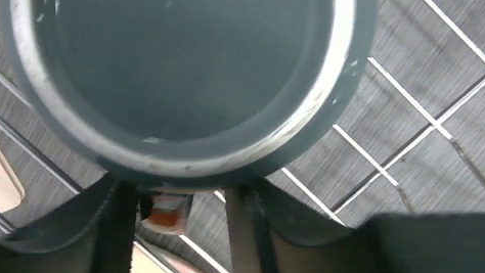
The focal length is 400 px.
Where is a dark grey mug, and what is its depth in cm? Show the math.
Pixel: (189, 0)
Edge pixels: (4, 23), (373, 23)
Apparent size = 373 - 4 = 369 px
Physical size ≈ 7.8 cm
Depth = focal length · physical size / apparent size = 400 · 7.8 / 369 = 8.5 cm
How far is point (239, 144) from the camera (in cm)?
8.7
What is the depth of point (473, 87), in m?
0.19
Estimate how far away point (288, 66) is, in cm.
8.4
